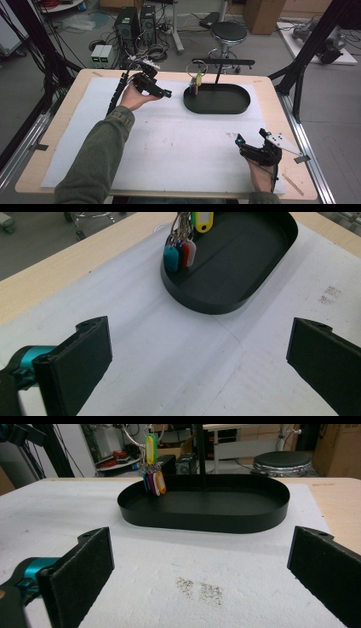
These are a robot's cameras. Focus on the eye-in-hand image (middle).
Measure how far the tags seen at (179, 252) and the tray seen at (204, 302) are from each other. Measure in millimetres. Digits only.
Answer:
77
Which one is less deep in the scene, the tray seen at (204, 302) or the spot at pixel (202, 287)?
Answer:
tray seen at (204, 302)
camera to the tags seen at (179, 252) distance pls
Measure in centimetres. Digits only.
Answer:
24.9
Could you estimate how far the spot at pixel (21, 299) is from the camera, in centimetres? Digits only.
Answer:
24.3
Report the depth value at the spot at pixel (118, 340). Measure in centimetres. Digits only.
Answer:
22.9
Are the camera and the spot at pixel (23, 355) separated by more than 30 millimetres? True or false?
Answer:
true
